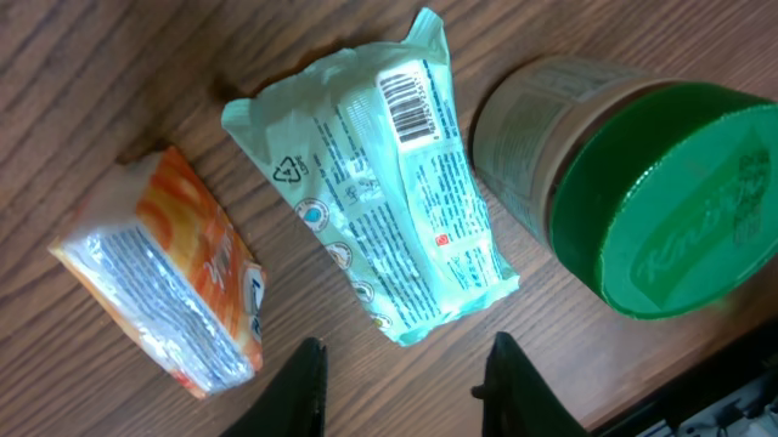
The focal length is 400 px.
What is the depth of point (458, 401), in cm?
6.6
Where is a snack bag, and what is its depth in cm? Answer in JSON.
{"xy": [347, 131], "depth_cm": 13.3}
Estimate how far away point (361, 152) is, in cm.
13.7
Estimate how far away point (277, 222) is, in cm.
16.8
